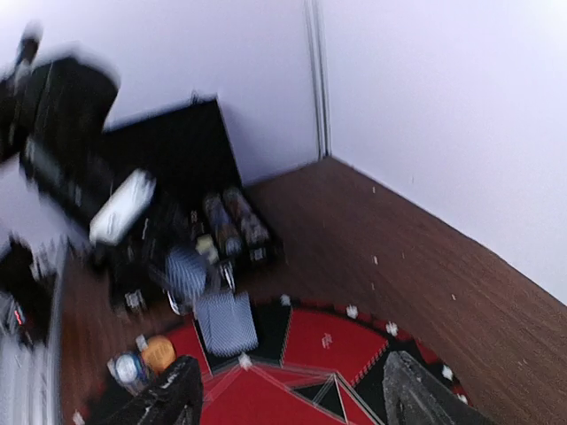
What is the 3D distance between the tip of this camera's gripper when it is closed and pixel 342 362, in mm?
276

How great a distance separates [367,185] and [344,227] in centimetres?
15.3

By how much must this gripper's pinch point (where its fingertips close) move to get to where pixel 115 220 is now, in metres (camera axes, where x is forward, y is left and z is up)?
(0.079, 0.111, 0.048)

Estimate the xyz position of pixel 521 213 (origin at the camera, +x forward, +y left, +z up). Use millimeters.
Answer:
(372, -365, -6)

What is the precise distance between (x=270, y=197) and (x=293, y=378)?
42.0 centimetres

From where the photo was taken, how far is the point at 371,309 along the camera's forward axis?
386 millimetres

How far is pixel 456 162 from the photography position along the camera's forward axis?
1.516 ft

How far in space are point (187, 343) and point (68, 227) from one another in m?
0.470

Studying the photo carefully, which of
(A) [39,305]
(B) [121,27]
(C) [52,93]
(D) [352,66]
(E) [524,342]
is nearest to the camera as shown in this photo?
(C) [52,93]

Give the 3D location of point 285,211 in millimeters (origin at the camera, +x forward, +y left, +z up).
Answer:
(614, 4, -2)

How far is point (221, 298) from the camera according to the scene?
0.435m

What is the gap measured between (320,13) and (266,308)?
0.648 meters

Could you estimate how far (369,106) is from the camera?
61.2 centimetres

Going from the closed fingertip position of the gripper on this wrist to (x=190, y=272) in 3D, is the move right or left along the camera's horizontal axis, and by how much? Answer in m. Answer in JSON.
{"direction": "left", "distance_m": 0.078}

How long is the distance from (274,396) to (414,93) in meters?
0.525

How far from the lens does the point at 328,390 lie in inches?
11.78

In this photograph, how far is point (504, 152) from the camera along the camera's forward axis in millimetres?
368

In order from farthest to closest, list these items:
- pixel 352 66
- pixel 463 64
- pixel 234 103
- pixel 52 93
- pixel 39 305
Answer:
pixel 234 103 > pixel 352 66 > pixel 39 305 > pixel 463 64 > pixel 52 93

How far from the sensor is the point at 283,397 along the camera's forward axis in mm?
299

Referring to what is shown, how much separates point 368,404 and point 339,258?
0.244 meters

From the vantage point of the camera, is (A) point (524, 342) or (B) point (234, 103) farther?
(B) point (234, 103)

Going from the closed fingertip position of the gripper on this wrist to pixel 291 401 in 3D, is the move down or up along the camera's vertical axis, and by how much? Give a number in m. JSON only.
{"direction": "down", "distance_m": 0.162}

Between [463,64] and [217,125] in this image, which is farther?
[217,125]

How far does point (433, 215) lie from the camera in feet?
1.725

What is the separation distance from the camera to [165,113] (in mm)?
577

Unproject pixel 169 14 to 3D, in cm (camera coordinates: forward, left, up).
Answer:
(50.2, 24.5, 40.6)

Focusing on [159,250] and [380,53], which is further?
[380,53]
